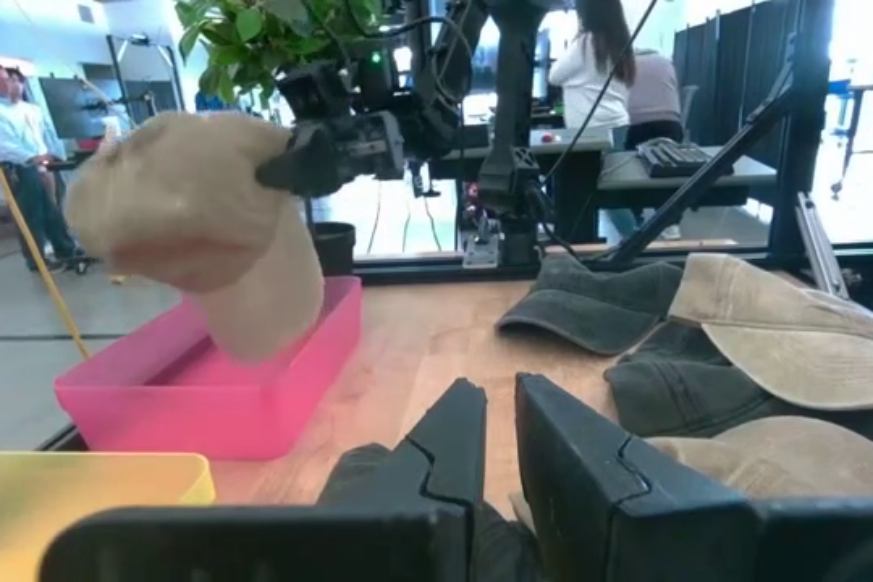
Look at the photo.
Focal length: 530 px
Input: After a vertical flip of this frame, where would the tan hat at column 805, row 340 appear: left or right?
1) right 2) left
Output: 1
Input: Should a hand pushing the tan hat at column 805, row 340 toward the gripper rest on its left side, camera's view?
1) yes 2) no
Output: 2
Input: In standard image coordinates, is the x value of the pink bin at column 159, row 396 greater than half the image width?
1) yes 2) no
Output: 2
